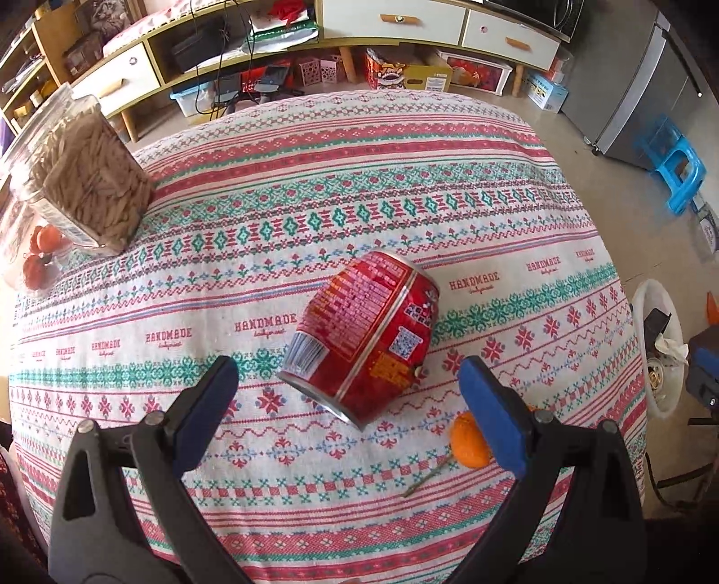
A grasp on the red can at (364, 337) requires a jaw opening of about 6 cm.
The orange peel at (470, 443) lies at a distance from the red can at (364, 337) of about 8 cm.
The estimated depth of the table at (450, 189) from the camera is 20 cm.
